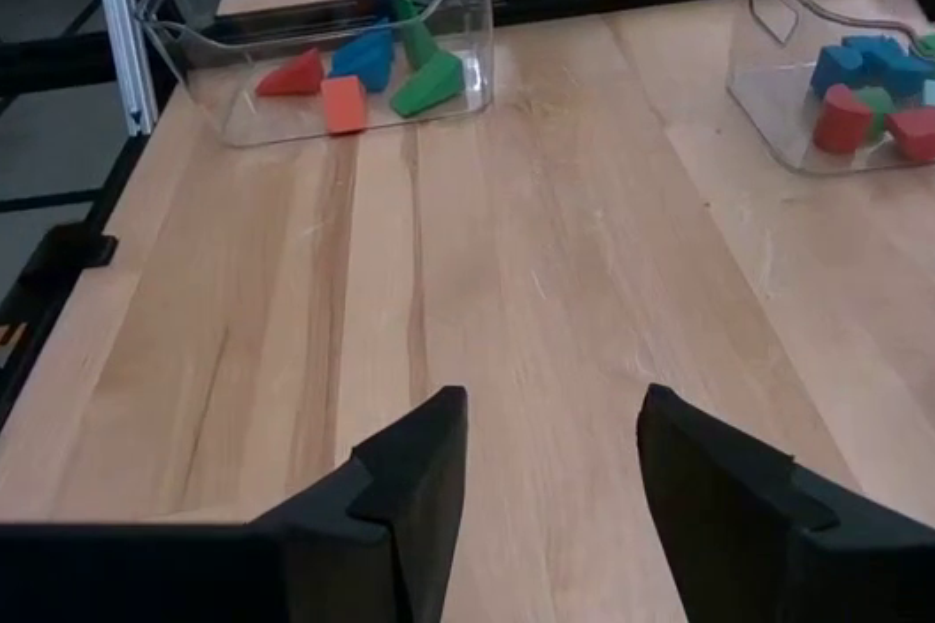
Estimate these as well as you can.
(1) If the red block near (845, 117) were knocked straight sideways toward the farther of the photo's left and right edges, which edge would it head for, right or left?
Solution: left
(2) From the wrist camera's view, which side of the small green block near (873, 98) faces away from the gripper: left or right?
Solution: right
(3) If you push the blue block near (842, 59) toward the centre of the photo, on which side of it are you, right or left?
Solution: right
(4) In an image editor, if I drag the blue block near (842, 59) horizontally until it overlaps the gripper, which direction, right or left, do I drag?
Solution: left
